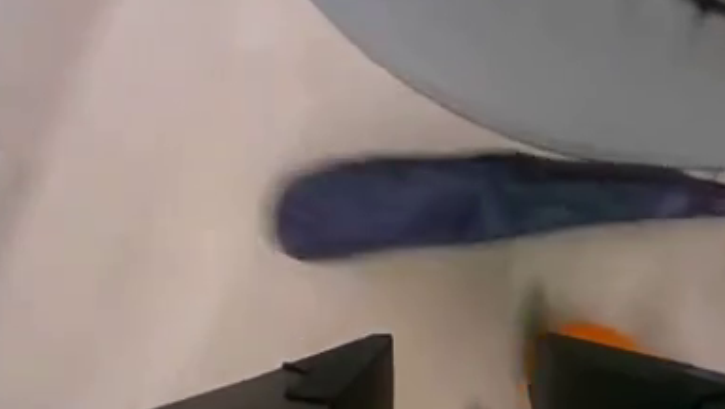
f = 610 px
Along the viewing direction, how far away is the purple eggplant @ [509, 210]? A rough figure will do. Say it as you would aloud. twenty-six centimetres
Depth-wise, the surface at [366, 127] or the surface at [612, 119]: which comes first? the surface at [612, 119]
Depth reading at the surface at [176, 125]? A rough figure will do. Say it as you would aloud. thirty-one centimetres
